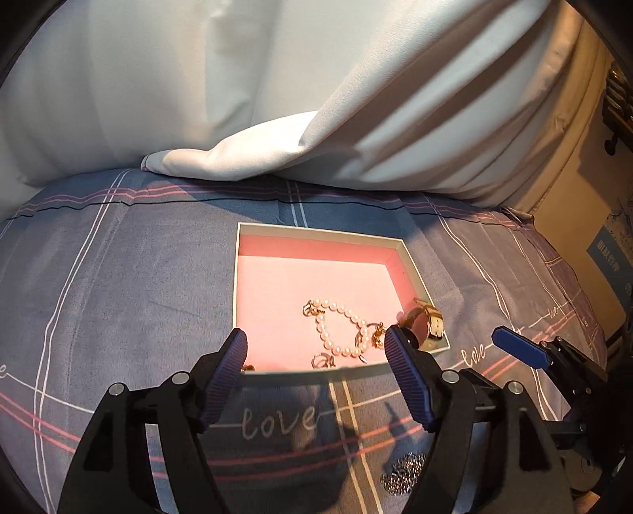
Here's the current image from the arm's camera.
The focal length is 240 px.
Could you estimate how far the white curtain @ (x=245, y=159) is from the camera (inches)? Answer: 9.6 in, roughly.
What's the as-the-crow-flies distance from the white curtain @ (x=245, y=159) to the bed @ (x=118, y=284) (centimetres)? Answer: About 19.8 cm apart.
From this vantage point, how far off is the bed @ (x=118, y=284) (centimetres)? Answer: Its depth is about 19.7 cm.
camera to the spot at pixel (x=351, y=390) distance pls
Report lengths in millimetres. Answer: It's roughly 201 mm from the lens.
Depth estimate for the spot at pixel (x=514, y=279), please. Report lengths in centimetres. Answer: Roughly 38.7 cm from the viewpoint.
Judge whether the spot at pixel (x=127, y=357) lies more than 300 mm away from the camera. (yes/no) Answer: no
